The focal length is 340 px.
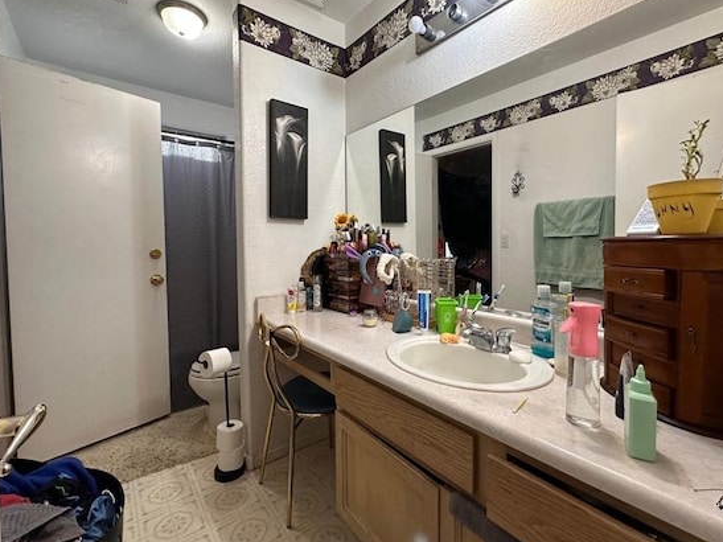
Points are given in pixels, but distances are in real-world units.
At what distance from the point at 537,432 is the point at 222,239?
2.42m

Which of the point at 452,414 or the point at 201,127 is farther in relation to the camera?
the point at 201,127

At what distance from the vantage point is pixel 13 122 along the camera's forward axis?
5.37 feet

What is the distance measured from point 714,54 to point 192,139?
8.53 feet

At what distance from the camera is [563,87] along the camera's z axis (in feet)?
3.45

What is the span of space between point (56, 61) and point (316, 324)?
2.55m

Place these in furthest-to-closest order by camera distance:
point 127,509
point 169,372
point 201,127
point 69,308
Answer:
point 201,127
point 169,372
point 69,308
point 127,509

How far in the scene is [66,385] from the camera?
6.03 feet

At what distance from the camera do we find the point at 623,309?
69cm

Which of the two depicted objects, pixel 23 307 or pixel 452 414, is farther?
pixel 23 307

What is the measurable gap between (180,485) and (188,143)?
6.69 feet

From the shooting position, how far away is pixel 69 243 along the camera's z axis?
1.82 meters

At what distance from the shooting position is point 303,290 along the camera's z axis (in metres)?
1.79

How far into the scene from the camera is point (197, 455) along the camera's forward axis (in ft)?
6.06

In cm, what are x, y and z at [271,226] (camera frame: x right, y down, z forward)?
(-45, -23, 174)

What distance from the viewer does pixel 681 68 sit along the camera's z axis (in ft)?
2.65

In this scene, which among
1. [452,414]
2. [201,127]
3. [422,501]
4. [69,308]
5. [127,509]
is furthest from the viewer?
[201,127]

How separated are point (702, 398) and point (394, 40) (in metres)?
1.74

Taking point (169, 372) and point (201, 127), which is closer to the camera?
point (169, 372)

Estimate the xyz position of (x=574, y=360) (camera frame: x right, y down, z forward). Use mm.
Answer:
(408, 170, 646)

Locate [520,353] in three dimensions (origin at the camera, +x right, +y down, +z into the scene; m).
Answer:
(0.47, 0.24, 1.00)

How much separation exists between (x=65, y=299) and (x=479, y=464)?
2.11 metres

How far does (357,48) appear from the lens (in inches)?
72.0
